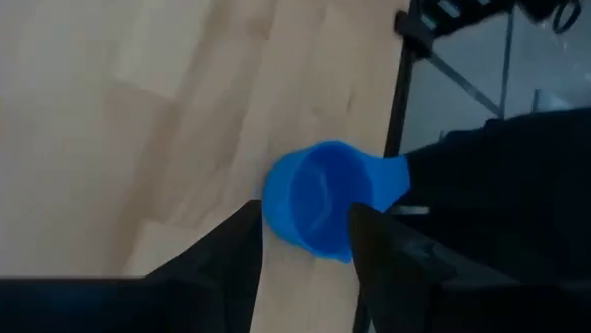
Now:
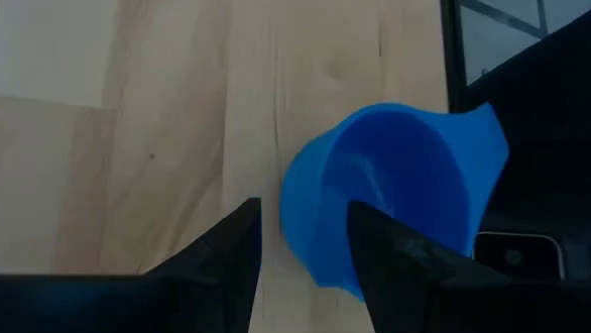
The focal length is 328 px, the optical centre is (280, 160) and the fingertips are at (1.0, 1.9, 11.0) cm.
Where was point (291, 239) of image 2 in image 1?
[272, 223]
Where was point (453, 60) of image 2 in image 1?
[396, 122]
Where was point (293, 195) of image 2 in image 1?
[273, 186]
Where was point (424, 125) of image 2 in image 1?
[359, 161]
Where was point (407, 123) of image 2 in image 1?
[348, 158]
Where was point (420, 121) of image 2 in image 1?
[357, 158]
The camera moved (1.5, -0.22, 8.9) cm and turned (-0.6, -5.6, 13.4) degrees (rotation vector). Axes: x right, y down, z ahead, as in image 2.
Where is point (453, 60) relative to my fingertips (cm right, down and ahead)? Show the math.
Match in image 1: (396, 122)
Lens distortion: small
With the camera's turn undone = (396, 122) rotated by (0.6, 5.6, -13.4) degrees = (420, 86)
Disparity in x = 420 - 453 = -33 px
Pixels from centre = 420 - 280 = 140 px
Depth = (focal length * move right - pixels from centre * move ahead) / disparity = (328 * 1.5 - 140 * 8.9) / (-33) = (492 - 1246) / (-33) = -754 / (-33) = 22.8 cm
Right of the camera: about 12.2 cm
Down from the camera: about -7.0 cm
Offset = (right, down, depth) - fingertips = (12.2, -7.0, 22.8) - (1.0, 1.9, 11.0) = (11.2, -8.9, 11.8) cm
Would the fingertips close on that exact spot? no
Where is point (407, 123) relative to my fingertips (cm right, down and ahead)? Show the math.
Match in image 1: (348, 158)
Lens distortion: small
With the camera's turn undone = (348, 158) rotated by (0.6, 5.6, -13.4) degrees = (379, 135)
Disparity in x = 379 - 407 = -28 px
Pixels from centre = 379 - 280 = 99 px
Depth = (focal length * move right - pixels from centre * move ahead) / disparity = (328 * 1.5 - 99 * 8.9) / (-28) = (492 - 881.1) / (-28) = -389.1 / (-28) = 13.9 cm
Right of the camera = (x - centre x) * depth / focal length = (407 - 280) * 13.9 / 328 = 5.4 cm
Down from the camera = (y - centre y) * depth / focal length = (123 - 160) * 13.9 / 328 = -1.6 cm
Offset = (right, down, depth) - fingertips = (5.4, -1.6, 13.9) - (1.0, 1.9, 11.0) = (4.4, -3.5, 2.9) cm
Would the fingertips close on that exact spot? no
